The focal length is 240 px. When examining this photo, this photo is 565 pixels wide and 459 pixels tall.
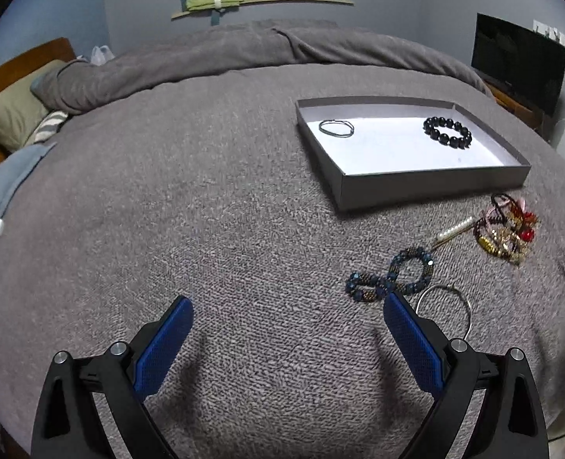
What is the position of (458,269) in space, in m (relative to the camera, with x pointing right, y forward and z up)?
(0.132, 0.144, -0.030)

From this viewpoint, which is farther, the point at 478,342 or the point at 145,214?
the point at 145,214

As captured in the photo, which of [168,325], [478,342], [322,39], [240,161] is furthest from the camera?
[322,39]

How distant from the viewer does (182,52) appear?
59.2cm

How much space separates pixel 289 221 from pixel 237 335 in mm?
99

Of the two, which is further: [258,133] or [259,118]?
[259,118]

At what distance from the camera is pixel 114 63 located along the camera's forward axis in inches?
28.53

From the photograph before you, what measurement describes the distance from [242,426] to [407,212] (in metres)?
0.198

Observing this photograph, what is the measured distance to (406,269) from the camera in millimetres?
153

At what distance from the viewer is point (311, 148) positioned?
0.267 m

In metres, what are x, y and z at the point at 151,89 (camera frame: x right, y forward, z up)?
(-0.429, 0.600, 0.454)

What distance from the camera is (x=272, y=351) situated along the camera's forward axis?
12.5cm

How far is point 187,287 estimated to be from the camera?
0.160m

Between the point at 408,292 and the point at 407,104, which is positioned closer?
the point at 408,292

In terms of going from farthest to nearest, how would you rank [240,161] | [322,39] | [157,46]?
[157,46]
[322,39]
[240,161]

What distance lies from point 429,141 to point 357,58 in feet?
1.675

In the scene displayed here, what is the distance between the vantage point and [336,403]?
10.4 cm

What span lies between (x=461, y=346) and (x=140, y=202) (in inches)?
11.47

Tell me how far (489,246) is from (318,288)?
0.500 feet

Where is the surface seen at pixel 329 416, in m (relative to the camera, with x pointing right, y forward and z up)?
(0.025, 0.100, -0.102)

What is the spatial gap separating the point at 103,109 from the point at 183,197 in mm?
727

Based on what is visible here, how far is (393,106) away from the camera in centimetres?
30.6

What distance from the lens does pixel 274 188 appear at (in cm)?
22.5
